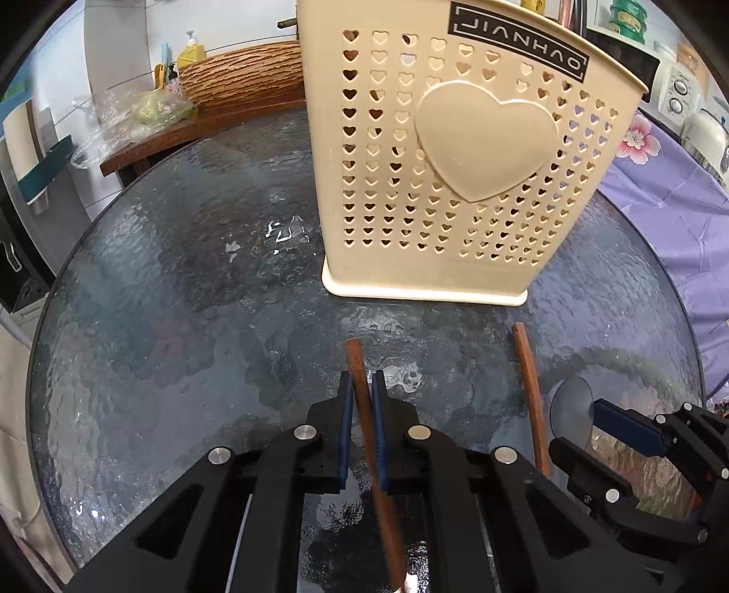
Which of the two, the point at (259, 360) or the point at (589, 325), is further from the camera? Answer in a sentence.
Of the two, the point at (259, 360) and the point at (589, 325), the farther is the point at (589, 325).

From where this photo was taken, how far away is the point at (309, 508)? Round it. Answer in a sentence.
The range from the camera to the point at (309, 508) is 10 centimetres.

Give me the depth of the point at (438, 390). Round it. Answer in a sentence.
The picture puts the point at (438, 390) at a depth of 13 centimetres.

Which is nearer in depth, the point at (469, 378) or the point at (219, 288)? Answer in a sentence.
Out of the point at (469, 378) and the point at (219, 288), closest to the camera is the point at (469, 378).

